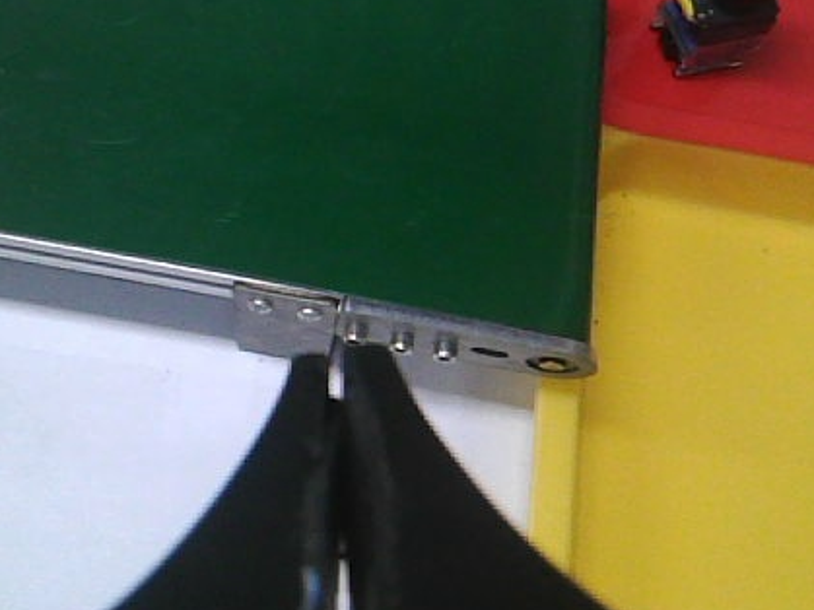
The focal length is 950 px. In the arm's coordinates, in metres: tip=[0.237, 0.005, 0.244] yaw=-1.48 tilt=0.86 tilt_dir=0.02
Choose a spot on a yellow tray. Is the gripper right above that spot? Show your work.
Yellow tray: pixel (760, 496)
Going straight down, the gripper lands at: (305, 594)
Error right in the image ≈ 0.160 m
Error up in the image ≈ 0.031 m
Image right, in the arm's axes = (cos(yaw), sin(yaw)) = (cos(-1.48), sin(-1.48)) = (0.091, -0.996)
Image up, in the arm's axes = (-sin(yaw), cos(yaw)) = (0.996, 0.091)
Move = error right × image right + error up × image up = 0.160 × (0.091, -0.996) + 0.031 × (0.996, 0.091) = (0.045, -0.157) m
Goal = tip + move = (0.237, 0.005) + (0.045, -0.157) = (0.282, -0.152) m
Distance to move = √(0.045² + (-0.157)²) = 0.163 m
Lined up (within 0.02 m)? 0.163 ≥ 0.02, so no
